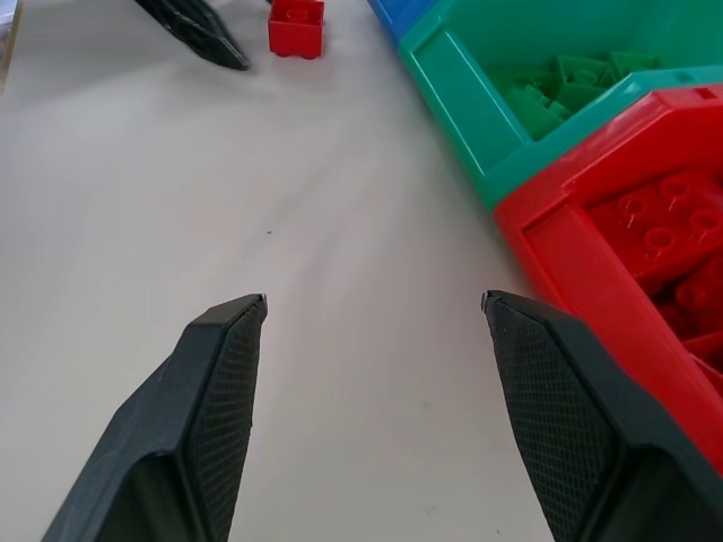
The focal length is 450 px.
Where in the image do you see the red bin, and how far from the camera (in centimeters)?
(589, 236), 16.1 centimeters

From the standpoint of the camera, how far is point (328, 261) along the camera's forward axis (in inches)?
7.84

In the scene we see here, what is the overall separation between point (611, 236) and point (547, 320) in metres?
0.121

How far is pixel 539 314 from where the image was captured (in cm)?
7.9

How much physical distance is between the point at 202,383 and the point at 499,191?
157mm

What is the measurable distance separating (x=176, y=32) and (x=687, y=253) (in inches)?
10.83

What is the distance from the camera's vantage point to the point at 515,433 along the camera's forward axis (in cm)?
8.6

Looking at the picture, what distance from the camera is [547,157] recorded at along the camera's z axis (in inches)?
6.93

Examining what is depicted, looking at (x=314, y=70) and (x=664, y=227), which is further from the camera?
(x=314, y=70)

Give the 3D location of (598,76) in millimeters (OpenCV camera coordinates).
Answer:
(141, -112, 257)

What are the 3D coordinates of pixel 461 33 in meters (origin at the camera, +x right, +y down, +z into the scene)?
(0.057, -0.127, 0.238)

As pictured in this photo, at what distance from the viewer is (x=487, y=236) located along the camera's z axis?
21.0cm

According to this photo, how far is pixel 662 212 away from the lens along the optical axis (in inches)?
6.71

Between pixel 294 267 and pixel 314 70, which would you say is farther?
pixel 314 70

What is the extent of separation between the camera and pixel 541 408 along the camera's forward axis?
74mm

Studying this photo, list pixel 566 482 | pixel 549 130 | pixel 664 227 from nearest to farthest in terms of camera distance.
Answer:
pixel 566 482 → pixel 664 227 → pixel 549 130

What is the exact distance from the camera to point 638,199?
17.3cm

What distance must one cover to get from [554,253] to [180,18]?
233 mm
